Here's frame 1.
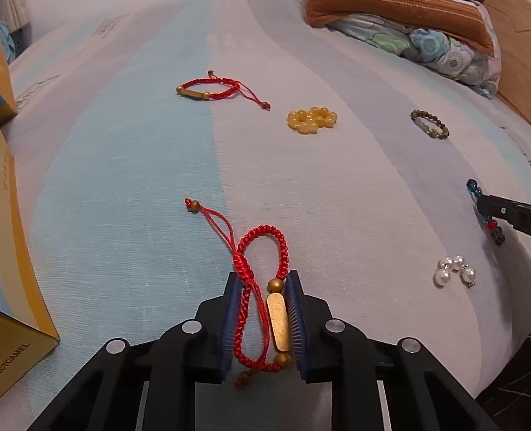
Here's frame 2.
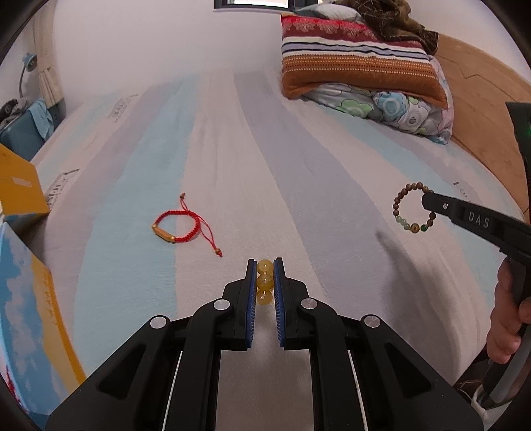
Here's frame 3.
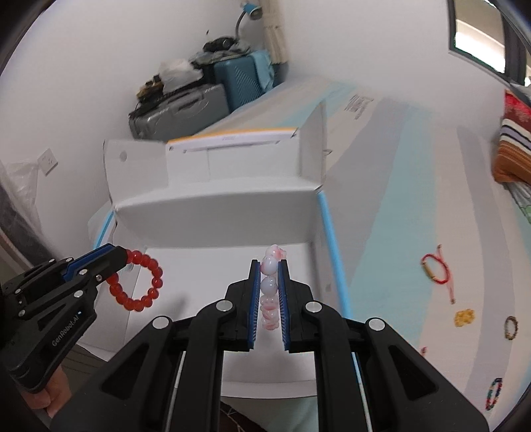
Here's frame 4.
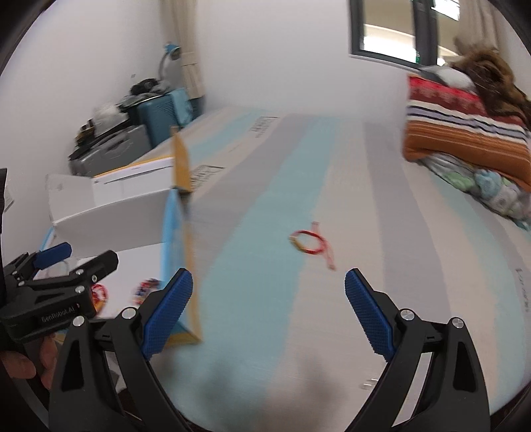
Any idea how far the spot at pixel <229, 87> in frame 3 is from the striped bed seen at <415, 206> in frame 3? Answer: approx 950 millimetres
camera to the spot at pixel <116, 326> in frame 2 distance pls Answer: Estimated at 151 millimetres.
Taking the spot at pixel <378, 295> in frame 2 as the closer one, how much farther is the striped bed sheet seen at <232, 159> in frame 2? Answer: About 172 millimetres.
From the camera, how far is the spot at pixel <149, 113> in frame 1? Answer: It's roughly 207 millimetres from the lens.
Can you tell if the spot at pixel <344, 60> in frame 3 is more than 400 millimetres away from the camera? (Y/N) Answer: Y
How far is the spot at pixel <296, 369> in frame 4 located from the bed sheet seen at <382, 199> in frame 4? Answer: I'd say 469 millimetres.
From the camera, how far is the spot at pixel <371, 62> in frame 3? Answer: The spot at pixel <371, 62> in frame 3 sits about 774 millimetres away.
